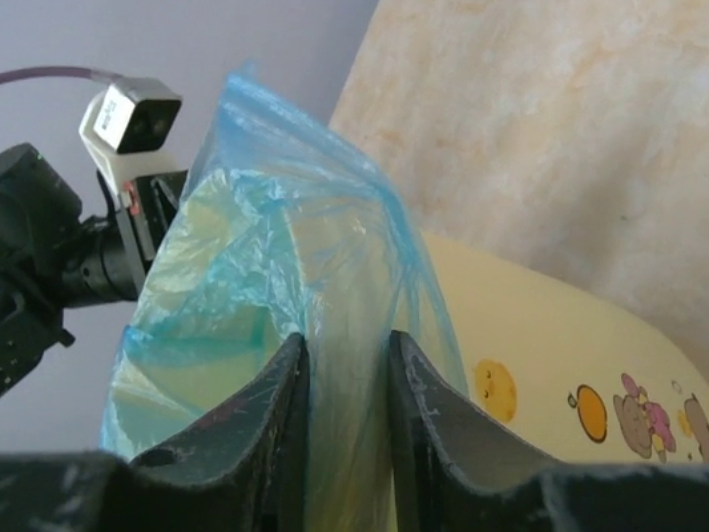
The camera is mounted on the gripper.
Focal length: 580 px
closer one? point (268,5) / point (564,125)
(A) point (268,5)
(B) point (564,125)
B
Can you tell if point (277,362) is closer to the camera than point (583,160)?
(A) No
(B) Yes
B
In this picture, how far from the camera is point (401,370)?
(A) 0.116 m
(B) 0.074 m
A
Please tell me the depth of point (652,165) as seen from the camera.
(A) 0.343 m
(B) 0.626 m
(C) 1.142 m
A
Need depth of point (595,420) from the camera.
(A) 0.366 m
(B) 0.100 m
(C) 0.699 m
(D) 0.192 m
D
Say how far point (401,370) is from point (583,160).
(A) 0.091 m
(B) 0.604 m
(C) 0.321 m
(D) 0.171 m
C
Measure the straight-line distance from point (564,125) to point (268,5).
(A) 0.443 m
(B) 1.411 m
(C) 2.516 m
(D) 0.791 m
A
